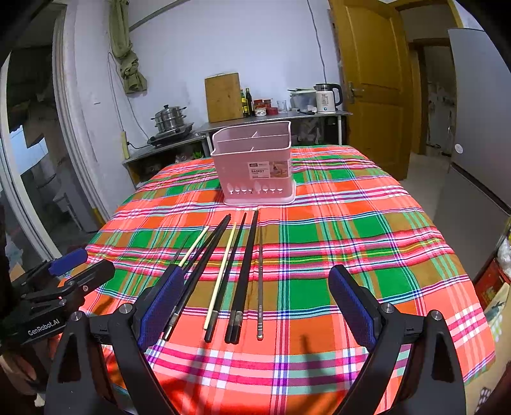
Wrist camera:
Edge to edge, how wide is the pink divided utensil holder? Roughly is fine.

14 centimeters

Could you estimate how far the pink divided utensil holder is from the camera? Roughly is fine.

33 centimeters

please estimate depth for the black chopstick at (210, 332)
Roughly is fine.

19 centimeters

